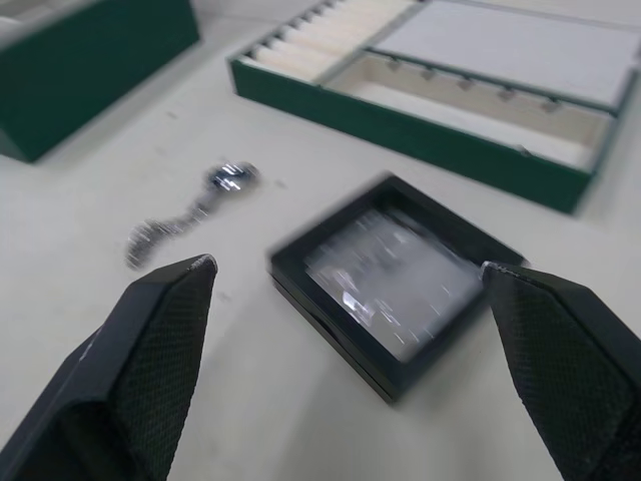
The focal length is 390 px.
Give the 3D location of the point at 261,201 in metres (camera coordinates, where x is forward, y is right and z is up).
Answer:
(0.188, -0.028, 0.019)

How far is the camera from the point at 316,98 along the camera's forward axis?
0.224m

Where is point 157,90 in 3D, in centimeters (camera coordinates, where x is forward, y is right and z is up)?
(26.6, -11.1, 10.4)

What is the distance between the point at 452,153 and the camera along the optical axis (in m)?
0.189

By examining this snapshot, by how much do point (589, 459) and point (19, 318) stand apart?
188 mm

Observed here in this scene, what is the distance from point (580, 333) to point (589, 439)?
0.68 inches

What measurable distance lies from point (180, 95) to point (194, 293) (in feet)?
0.706

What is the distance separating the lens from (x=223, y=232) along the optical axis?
0.582 feet

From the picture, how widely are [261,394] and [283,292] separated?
38 mm

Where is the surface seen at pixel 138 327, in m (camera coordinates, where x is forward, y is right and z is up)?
(0.064, -0.030, -0.014)

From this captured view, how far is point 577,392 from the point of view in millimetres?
68

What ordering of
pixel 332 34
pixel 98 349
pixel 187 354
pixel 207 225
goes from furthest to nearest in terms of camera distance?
pixel 332 34 → pixel 207 225 → pixel 187 354 → pixel 98 349

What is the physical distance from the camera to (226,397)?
0.130 meters

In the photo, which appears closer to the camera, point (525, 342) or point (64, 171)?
point (525, 342)

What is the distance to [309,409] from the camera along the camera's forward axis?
126mm

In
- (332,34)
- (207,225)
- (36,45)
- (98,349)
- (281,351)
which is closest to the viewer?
(98,349)

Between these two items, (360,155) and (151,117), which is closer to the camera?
(360,155)

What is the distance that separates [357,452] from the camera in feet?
0.382

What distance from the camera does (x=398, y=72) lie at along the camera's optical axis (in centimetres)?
23.6

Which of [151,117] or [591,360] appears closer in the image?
[591,360]

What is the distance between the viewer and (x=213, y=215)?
18.4cm

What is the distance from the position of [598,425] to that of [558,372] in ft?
0.035

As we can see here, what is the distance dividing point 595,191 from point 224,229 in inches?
6.66
